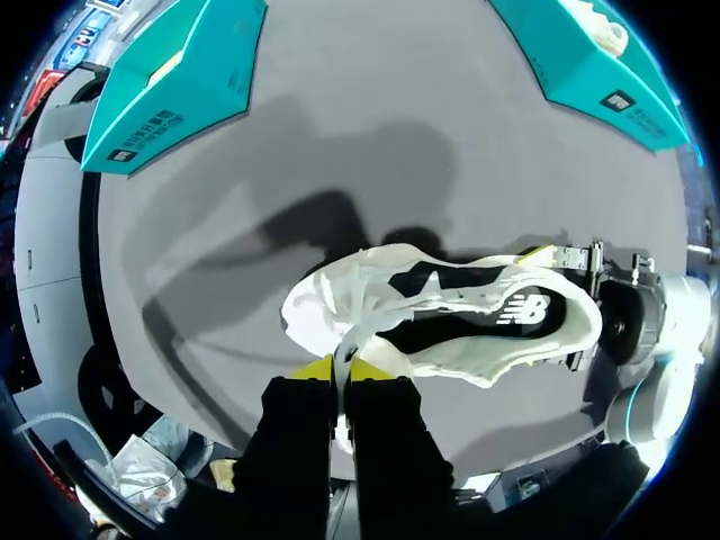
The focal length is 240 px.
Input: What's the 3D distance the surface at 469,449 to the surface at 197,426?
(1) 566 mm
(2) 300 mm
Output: (1)
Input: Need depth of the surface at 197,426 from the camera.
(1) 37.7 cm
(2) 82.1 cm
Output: (1)
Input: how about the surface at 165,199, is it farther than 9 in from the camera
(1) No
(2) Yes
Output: (2)
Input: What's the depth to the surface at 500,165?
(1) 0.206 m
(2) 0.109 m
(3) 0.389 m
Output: (1)
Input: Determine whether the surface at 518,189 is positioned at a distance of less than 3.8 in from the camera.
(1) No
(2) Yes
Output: (1)
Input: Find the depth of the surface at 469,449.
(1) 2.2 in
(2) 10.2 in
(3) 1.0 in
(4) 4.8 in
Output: (2)
